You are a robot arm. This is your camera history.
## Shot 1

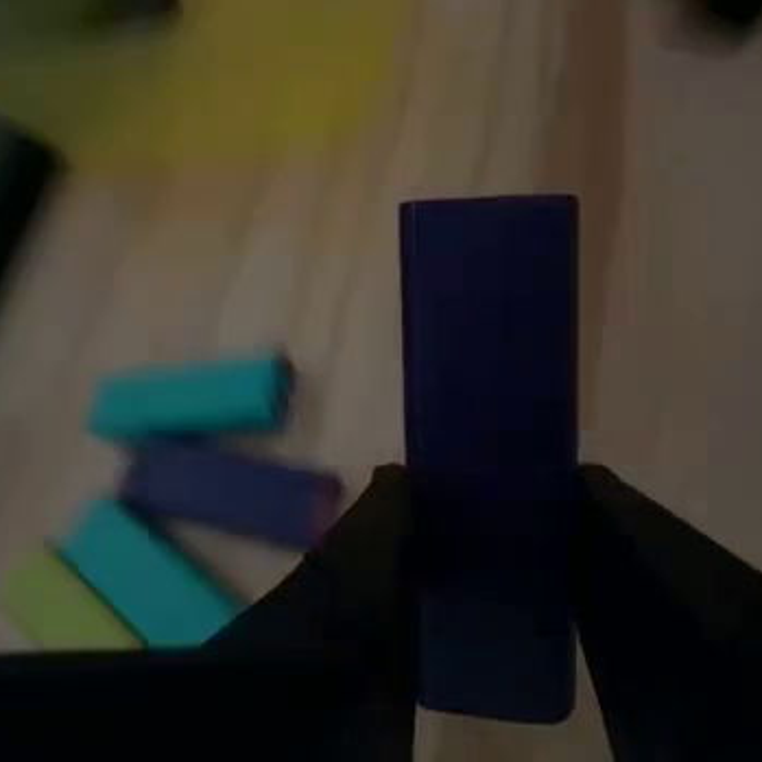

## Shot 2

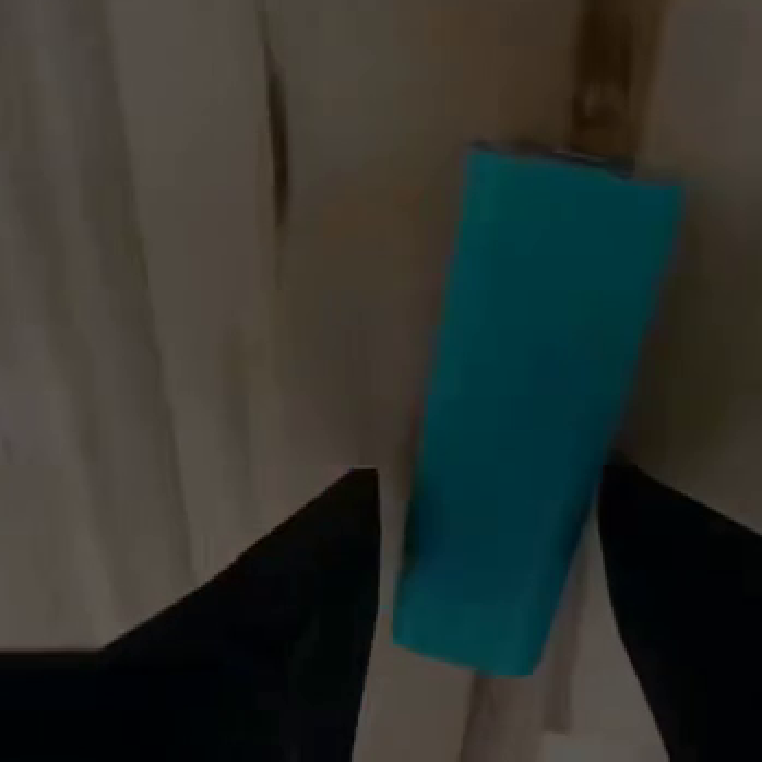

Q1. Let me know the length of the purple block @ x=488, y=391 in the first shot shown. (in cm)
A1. About 7.4 centimetres

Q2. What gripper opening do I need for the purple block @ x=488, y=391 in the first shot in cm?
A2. About 2.3 centimetres

